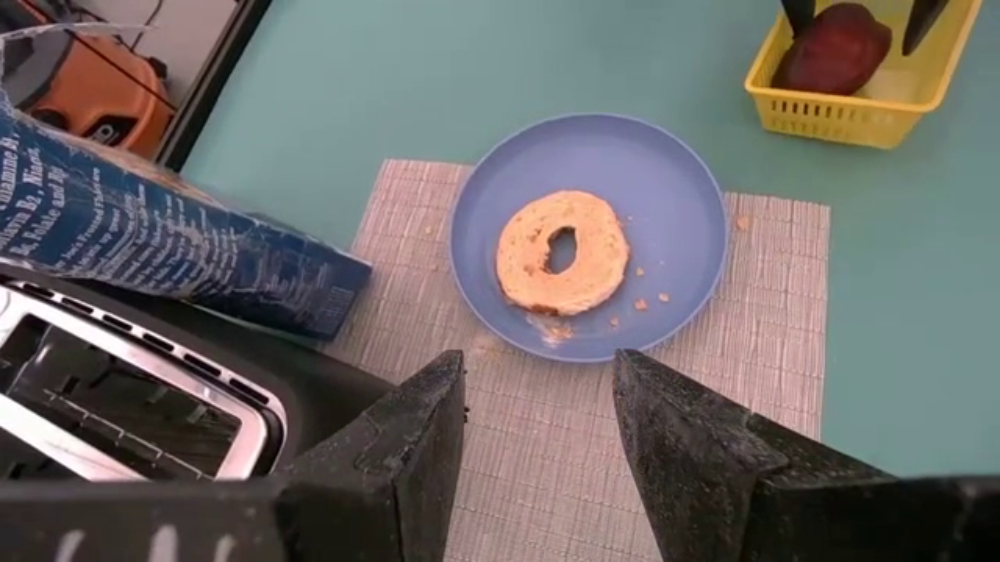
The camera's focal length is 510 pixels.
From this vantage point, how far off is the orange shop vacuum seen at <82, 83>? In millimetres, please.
roughly 1332 mm
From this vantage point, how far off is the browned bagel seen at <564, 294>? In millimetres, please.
roughly 349 mm
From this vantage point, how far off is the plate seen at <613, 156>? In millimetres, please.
roughly 393 mm
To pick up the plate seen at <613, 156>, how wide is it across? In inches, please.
roughly 7.6 in
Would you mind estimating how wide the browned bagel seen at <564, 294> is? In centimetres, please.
roughly 9.5 cm
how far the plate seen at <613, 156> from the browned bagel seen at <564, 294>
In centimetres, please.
roughly 12.3 cm
